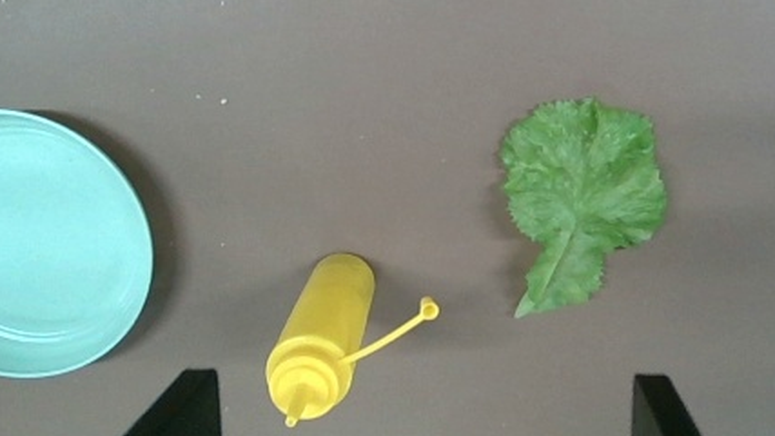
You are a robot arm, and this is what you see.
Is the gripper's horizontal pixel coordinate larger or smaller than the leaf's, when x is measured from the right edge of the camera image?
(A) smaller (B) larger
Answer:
B
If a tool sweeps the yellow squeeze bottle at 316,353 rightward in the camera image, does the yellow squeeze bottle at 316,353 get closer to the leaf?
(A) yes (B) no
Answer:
A
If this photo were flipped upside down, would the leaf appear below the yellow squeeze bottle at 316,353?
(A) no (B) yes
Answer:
B
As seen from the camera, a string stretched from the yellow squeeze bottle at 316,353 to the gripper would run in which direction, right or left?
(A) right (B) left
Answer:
A
